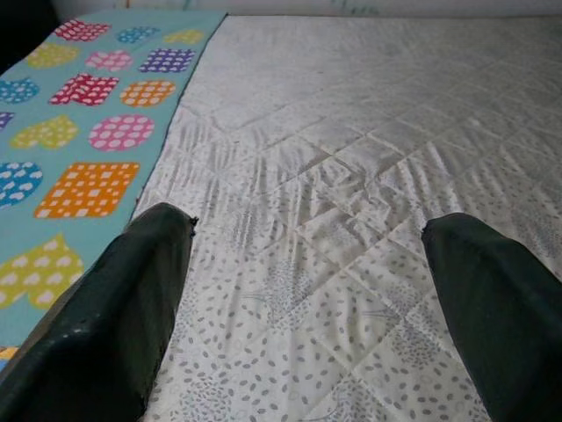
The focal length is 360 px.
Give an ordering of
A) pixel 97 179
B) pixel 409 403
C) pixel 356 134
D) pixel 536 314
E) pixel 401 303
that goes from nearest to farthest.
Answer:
pixel 536 314, pixel 409 403, pixel 401 303, pixel 97 179, pixel 356 134

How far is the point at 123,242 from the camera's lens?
7.2 cm

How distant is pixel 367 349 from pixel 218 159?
1.307 feet

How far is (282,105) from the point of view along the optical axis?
765 mm

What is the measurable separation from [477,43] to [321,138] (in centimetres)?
66.2

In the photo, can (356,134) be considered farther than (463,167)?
Yes

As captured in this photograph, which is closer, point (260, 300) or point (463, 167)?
point (260, 300)

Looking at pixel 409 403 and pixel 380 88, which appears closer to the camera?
pixel 409 403

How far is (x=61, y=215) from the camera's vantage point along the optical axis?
1.786 feet

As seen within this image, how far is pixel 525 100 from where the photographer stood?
0.78 meters

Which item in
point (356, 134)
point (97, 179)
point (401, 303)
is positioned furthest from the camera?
point (356, 134)

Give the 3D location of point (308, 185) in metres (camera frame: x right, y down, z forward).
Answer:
(0.045, -0.036, 0.583)

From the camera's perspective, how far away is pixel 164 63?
90.5 centimetres

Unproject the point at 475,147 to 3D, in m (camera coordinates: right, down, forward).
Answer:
(0.356, -0.111, 0.656)

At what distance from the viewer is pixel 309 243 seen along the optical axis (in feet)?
1.64

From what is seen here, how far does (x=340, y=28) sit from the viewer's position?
1.09 metres

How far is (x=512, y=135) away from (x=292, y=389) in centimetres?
62.6

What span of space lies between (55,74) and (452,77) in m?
0.95

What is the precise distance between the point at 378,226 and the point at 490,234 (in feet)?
1.47

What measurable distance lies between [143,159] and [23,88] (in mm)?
431

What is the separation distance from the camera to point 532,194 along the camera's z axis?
56.7 centimetres

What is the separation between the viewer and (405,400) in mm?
355

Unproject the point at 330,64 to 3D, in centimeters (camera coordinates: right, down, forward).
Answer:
(12.6, -36.1, 90.5)
